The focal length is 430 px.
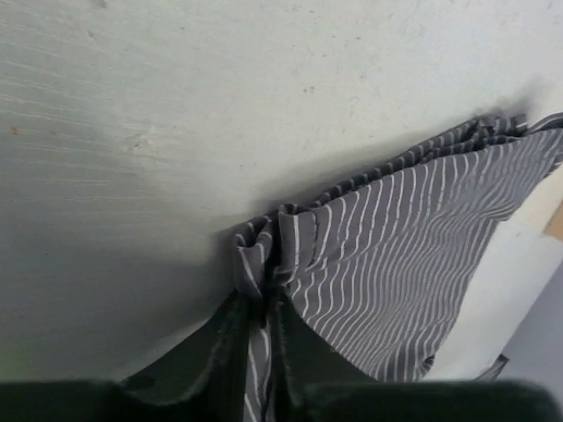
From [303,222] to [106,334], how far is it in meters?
0.066

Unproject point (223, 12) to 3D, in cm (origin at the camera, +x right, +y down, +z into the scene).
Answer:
(-1.3, -4.4, 9.5)

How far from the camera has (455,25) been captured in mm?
154

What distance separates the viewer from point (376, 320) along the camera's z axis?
21.1 centimetres

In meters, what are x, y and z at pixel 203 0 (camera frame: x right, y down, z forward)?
(-0.017, -0.045, 0.091)

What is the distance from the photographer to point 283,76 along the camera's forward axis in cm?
11.5

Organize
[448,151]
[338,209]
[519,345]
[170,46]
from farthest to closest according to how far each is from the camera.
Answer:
[519,345] > [448,151] > [338,209] > [170,46]

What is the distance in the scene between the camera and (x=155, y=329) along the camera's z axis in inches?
5.11

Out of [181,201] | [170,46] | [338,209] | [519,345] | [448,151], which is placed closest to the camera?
[170,46]

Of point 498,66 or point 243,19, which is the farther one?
point 498,66

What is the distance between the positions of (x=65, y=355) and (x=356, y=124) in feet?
0.368

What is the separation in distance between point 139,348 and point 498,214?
0.202 meters

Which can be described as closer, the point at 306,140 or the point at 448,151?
the point at 306,140

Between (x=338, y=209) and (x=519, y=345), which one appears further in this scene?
(x=519, y=345)

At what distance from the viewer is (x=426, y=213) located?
186mm

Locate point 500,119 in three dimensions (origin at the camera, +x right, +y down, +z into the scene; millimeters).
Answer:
(109, -46, 211)

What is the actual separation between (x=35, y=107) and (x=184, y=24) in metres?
0.034

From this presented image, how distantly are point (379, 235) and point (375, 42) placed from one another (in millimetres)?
75

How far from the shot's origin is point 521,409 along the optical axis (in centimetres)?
3.2

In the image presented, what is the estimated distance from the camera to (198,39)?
0.094m

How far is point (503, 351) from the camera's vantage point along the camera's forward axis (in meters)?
0.723

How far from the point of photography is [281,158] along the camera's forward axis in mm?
129

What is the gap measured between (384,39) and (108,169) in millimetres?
92
